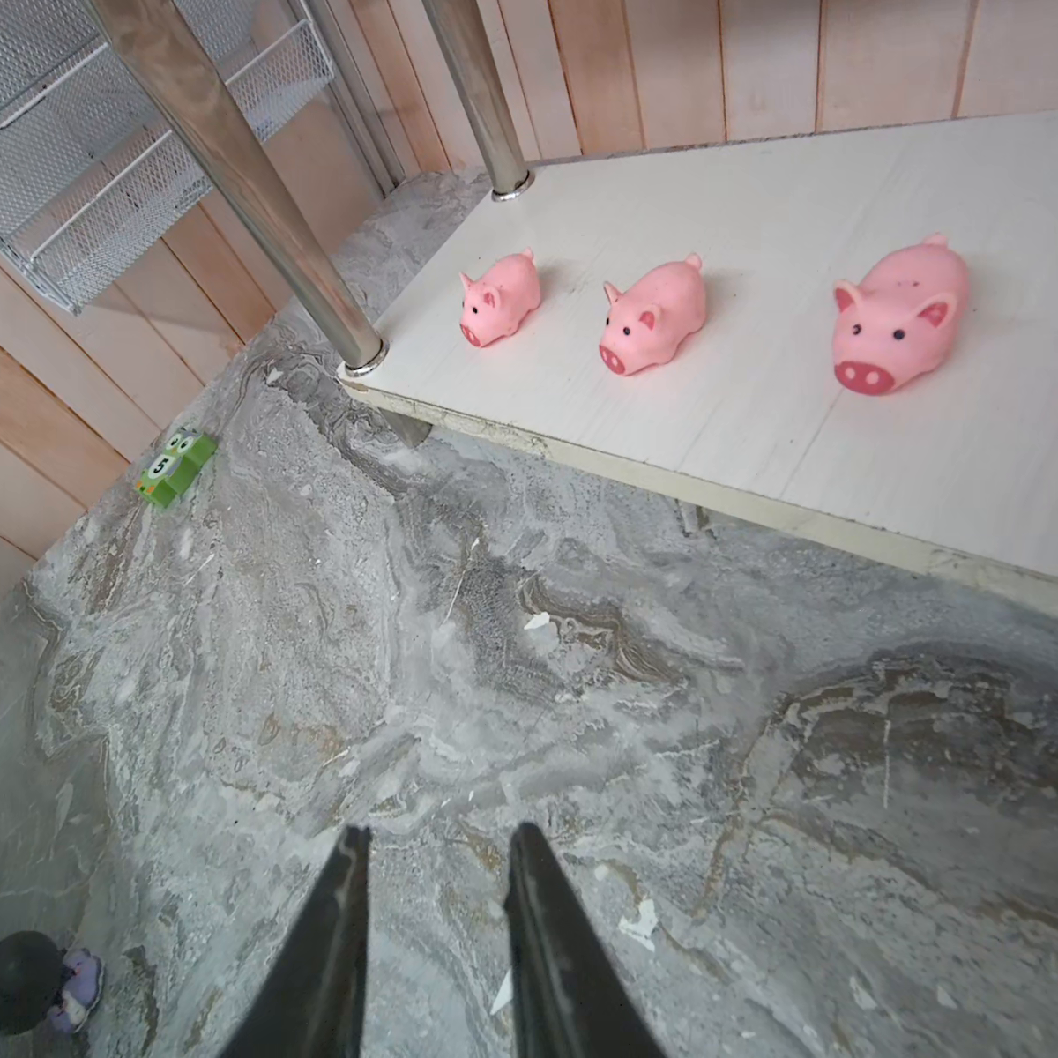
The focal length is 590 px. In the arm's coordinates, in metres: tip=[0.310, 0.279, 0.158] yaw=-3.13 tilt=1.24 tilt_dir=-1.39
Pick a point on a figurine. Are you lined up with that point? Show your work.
Figurine: at (898, 314)
Spot straight below the gripper: (646, 983)
Offset right in the picture ~ 0.129 m
Offset up in the picture ~ 0.140 m
Picture right, in the arm's axes = (cos(yaw), sin(yaw)) = (cos(-3.13), sin(-3.13)) = (-1.000, -0.012)
Picture up, in the arm's axes = (-sin(yaw), cos(yaw)) = (0.012, -1.000)
Move = offset right * picture right + offset up * picture up = 0.129 * (-1.000, -0.012) + 0.140 * (0.012, -1.000) = (-0.127, -0.142) m
Target = tip + move = (0.310, 0.279) + (-0.127, -0.142) = (0.183, 0.137) m
Distance to move = sqrt((-0.127)**2 + (-0.142)**2) = 0.191 m
Lined up (within 0.02 m)? 0.191 >= 0.02, so no
